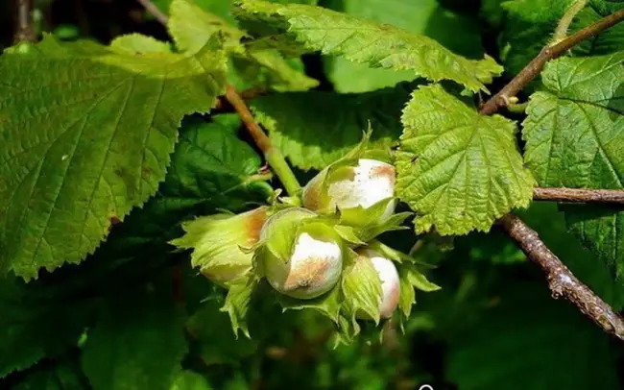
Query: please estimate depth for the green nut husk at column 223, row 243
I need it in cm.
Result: That's 33.6 centimetres.
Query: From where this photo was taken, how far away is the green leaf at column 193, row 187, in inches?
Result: 14.6 inches from the camera.
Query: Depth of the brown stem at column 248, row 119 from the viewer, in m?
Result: The camera is 0.381 metres from the brown stem at column 248, row 119.
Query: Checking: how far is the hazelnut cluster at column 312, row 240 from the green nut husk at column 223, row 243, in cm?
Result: The distance is about 2.5 centimetres.
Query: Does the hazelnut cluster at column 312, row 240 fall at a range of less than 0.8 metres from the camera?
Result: yes
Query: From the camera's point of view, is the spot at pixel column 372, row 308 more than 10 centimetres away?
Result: yes
